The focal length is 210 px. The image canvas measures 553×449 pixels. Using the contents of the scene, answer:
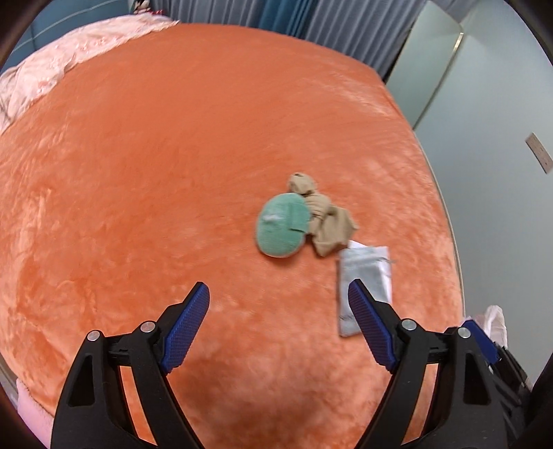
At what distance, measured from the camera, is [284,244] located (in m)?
0.213

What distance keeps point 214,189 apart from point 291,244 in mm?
125

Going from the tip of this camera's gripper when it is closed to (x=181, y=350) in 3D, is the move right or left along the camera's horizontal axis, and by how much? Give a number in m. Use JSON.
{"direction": "left", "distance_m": 0.041}

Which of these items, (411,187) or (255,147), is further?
(411,187)

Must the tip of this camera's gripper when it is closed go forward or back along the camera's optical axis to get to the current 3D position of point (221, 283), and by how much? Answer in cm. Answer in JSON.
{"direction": "forward", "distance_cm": 7.8}

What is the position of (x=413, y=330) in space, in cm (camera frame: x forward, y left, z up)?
(6.8, -5.7, -4.4)

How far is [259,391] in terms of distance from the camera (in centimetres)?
16.0

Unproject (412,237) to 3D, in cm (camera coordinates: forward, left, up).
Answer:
(31.1, -22.9, -2.1)

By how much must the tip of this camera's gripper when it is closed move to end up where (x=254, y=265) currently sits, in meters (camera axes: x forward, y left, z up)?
(0.097, 0.025, -0.008)

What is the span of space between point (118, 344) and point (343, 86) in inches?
31.22

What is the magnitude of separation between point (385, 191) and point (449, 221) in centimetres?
122.6

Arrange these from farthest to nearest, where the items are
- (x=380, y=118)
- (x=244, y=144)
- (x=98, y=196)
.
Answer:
(x=380, y=118)
(x=244, y=144)
(x=98, y=196)

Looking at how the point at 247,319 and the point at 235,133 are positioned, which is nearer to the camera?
the point at 247,319

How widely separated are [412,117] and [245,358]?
2286 mm

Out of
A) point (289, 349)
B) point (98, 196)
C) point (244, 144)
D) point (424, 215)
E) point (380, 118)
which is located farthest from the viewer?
point (380, 118)

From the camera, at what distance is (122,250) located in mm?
192

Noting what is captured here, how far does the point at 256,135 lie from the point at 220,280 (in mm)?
243

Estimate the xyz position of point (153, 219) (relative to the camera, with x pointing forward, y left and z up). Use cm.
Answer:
(22.0, 14.6, 0.6)

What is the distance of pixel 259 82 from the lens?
1.471ft

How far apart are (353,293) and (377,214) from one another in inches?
9.60

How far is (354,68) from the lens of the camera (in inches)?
31.93

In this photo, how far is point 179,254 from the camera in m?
0.211

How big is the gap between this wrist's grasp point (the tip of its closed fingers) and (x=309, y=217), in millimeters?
105

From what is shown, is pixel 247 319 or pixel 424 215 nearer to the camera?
pixel 247 319

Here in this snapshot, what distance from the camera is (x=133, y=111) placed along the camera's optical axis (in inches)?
12.01

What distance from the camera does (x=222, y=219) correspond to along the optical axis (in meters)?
0.244

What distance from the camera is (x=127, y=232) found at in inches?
8.01
